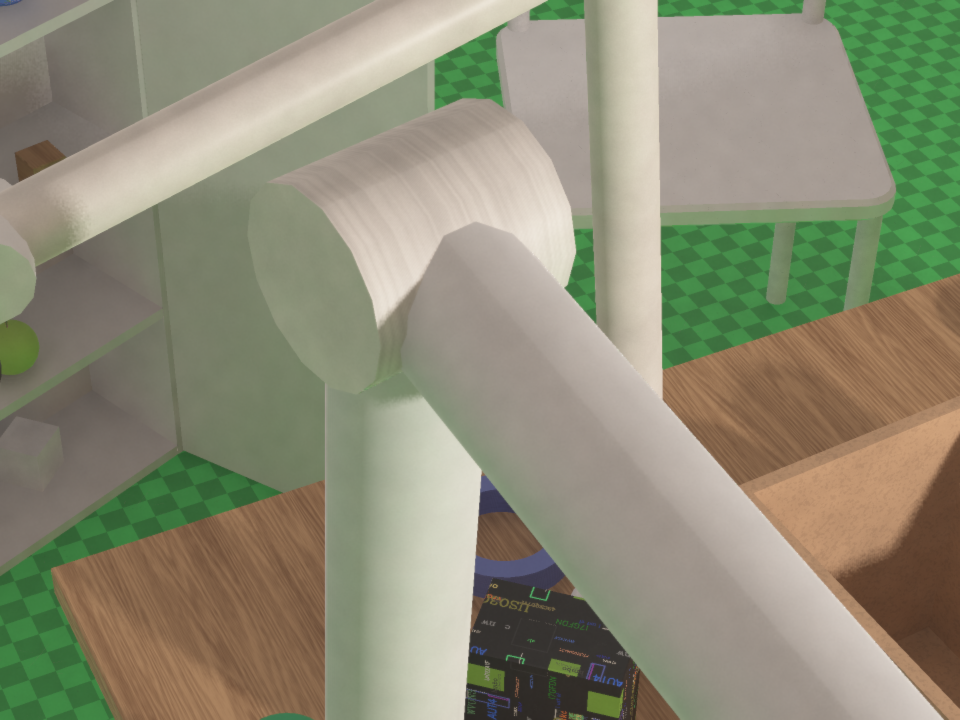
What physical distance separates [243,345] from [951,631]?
1267mm

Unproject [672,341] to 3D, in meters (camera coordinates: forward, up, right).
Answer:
(2.982, 0.026, 0.268)

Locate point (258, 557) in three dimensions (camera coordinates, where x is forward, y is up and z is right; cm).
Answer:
(159.8, -14.7, -16.5)

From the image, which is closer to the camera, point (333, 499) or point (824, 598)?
point (824, 598)

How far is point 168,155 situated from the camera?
1.09 metres

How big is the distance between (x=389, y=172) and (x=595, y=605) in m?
0.19

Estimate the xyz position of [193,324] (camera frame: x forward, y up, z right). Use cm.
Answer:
(263.5, 4.4, -35.2)

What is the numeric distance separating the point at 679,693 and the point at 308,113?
1.507 ft

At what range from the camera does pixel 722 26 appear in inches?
108.07

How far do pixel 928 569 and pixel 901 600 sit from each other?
0.03 metres

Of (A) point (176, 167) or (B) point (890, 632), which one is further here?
(B) point (890, 632)

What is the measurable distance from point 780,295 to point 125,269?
94.6 centimetres

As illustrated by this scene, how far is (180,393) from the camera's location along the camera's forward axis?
2.73 meters

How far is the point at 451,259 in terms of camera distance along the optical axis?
84.1cm

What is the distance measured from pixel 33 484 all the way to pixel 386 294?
196.1 centimetres

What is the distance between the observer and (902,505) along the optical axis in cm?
143.7

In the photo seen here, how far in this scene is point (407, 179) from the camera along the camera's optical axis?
2.790ft

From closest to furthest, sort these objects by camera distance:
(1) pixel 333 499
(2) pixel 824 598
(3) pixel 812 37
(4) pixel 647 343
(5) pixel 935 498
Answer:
1. (2) pixel 824 598
2. (1) pixel 333 499
3. (4) pixel 647 343
4. (5) pixel 935 498
5. (3) pixel 812 37

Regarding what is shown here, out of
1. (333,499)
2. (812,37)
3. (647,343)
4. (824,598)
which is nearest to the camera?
(824,598)

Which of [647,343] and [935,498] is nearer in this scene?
[647,343]

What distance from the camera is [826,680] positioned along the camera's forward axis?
729mm

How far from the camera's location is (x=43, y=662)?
8.256 ft

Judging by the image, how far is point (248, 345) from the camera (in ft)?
8.54
